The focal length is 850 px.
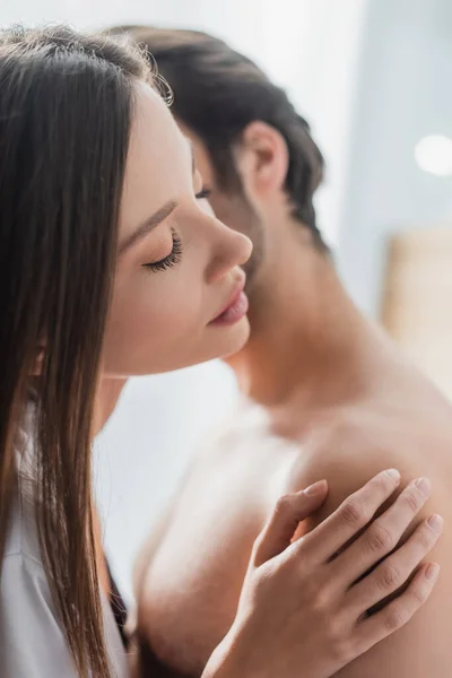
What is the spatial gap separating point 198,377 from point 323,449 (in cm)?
66

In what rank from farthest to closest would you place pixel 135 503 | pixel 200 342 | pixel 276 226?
pixel 135 503 > pixel 276 226 > pixel 200 342

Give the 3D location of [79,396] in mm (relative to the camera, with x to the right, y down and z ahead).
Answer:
(-119, 46, 688)

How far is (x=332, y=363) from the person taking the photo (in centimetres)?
92

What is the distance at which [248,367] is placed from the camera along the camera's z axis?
104 cm

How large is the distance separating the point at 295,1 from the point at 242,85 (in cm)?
61

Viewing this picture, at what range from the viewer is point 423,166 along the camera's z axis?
1.80m

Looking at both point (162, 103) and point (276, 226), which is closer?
point (162, 103)

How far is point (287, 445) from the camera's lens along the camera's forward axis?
874mm

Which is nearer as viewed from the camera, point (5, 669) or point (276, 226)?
point (5, 669)

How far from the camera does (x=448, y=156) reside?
1764 mm

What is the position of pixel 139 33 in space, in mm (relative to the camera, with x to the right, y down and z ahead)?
(-101, -357, 992)

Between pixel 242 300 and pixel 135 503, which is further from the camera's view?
pixel 135 503

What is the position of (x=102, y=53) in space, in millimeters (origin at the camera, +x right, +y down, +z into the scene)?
(-106, -245, 729)

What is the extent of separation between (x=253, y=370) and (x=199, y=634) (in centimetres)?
33

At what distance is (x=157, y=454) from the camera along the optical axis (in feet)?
4.41

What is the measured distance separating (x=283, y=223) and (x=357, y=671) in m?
0.52

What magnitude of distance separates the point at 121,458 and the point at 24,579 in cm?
57

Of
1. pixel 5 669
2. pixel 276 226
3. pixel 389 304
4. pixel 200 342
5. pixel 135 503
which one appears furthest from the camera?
pixel 389 304

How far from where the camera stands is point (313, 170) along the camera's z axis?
104 cm

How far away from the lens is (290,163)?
100 cm

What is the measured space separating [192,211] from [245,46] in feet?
2.60

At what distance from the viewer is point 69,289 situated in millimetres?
662
